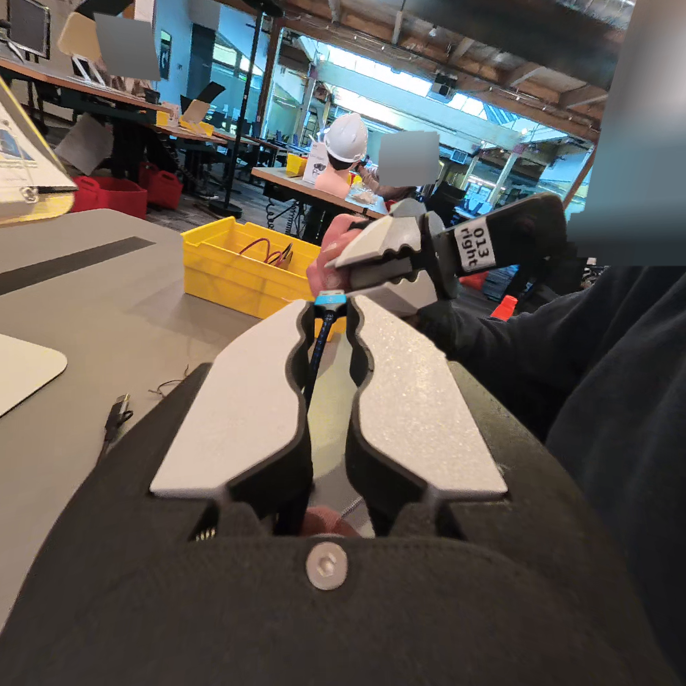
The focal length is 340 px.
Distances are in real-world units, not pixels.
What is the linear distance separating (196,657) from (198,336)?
482 mm

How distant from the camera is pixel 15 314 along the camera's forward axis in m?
0.394

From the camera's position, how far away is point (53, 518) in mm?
241

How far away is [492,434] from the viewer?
75mm

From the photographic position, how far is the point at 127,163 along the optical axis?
283.0cm

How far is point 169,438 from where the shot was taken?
0.072 meters

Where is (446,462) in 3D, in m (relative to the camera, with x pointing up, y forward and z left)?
(-0.023, 0.069, -0.020)

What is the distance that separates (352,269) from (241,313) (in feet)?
1.392

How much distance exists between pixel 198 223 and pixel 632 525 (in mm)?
3572

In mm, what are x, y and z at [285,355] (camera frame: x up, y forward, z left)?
(-3, 96, 16)

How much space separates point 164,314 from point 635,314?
1.874 ft

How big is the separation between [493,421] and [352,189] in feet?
7.464

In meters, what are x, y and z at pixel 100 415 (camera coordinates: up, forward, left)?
(-0.069, 0.323, 0.236)

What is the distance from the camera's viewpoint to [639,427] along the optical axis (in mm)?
269

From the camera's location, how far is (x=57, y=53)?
4.479m

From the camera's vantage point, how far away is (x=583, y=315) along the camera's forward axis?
1.326 ft

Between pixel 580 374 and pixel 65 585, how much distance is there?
49.2cm

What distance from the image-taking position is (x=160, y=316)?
48.8 cm
